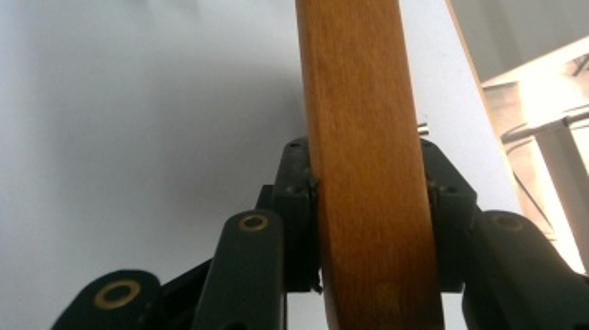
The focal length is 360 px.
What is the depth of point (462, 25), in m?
1.71
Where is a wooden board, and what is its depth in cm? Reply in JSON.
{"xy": [375, 231], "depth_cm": 7.6}
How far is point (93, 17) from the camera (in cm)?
17.2
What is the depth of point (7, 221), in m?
0.13
